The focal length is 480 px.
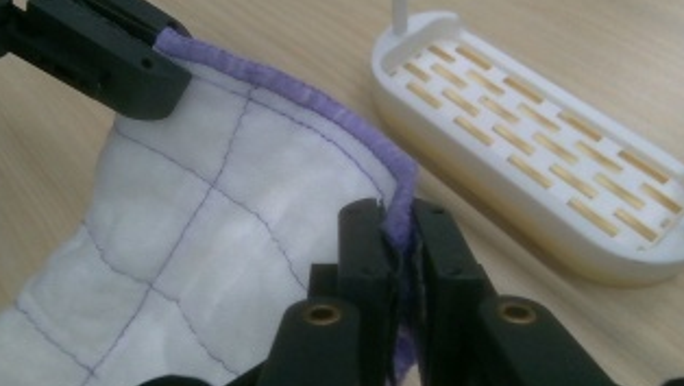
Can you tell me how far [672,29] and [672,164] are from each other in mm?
109

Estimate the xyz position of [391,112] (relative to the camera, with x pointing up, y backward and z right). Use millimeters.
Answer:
(39, -230, 24)

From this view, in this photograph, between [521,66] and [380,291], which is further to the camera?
[521,66]

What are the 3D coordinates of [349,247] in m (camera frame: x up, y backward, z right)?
(-0.009, -0.081, 0.001)

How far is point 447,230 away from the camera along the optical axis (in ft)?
0.287

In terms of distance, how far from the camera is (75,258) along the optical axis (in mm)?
196

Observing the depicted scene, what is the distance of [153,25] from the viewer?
0.452 ft

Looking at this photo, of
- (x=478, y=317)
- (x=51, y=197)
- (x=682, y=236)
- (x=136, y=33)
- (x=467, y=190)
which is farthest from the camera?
(x=51, y=197)

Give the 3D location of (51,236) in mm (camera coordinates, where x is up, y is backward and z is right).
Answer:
(-21, -224, -138)

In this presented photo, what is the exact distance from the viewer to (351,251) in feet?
0.261

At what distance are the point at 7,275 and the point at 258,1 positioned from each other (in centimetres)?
20.8

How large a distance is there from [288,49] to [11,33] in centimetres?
17.3

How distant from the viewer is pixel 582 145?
0.210 meters

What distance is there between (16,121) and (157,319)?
17.4cm

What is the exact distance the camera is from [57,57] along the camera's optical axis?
12.2cm

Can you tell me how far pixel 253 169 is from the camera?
0.128 m

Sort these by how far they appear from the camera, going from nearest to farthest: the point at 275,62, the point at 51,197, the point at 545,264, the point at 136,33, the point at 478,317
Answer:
the point at 478,317
the point at 136,33
the point at 545,264
the point at 51,197
the point at 275,62

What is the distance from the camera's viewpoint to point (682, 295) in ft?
0.599

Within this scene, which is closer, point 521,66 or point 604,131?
point 604,131

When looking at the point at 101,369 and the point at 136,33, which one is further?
the point at 101,369

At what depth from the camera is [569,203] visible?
0.639 ft

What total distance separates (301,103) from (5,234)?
193 mm
